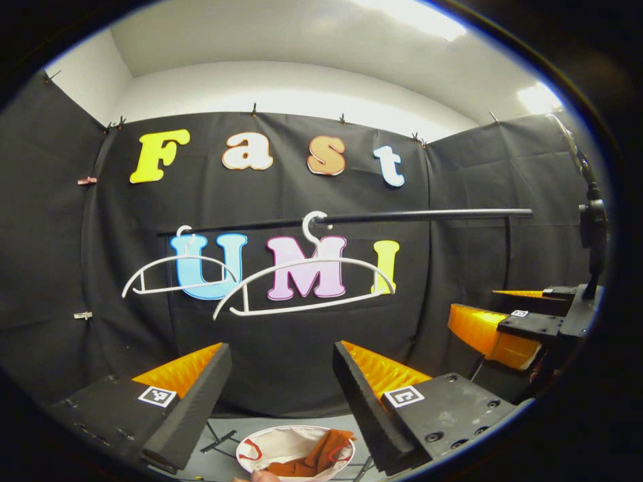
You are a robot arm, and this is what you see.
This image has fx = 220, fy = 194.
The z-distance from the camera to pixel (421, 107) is 157 cm.
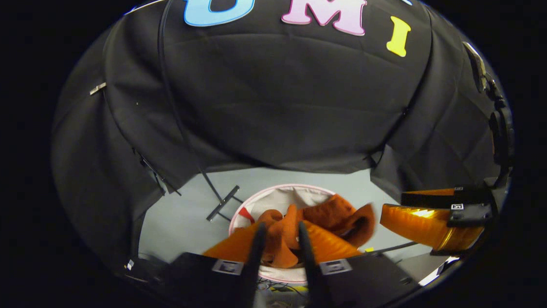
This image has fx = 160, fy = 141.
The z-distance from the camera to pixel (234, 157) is 91 cm.
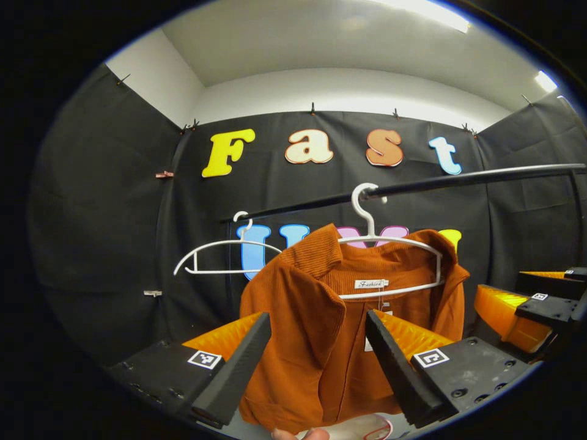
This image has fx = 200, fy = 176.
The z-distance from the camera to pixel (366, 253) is 32 cm.
